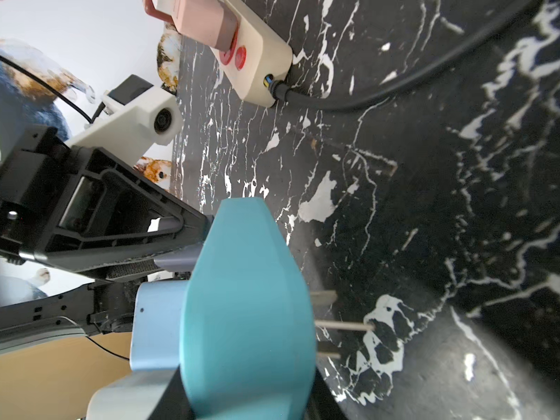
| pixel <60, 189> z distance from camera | 4.2 inches. |
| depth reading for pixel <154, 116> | 6.7 inches. |
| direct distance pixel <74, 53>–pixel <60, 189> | 20.4 inches. |
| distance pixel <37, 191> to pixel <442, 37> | 7.7 inches. |
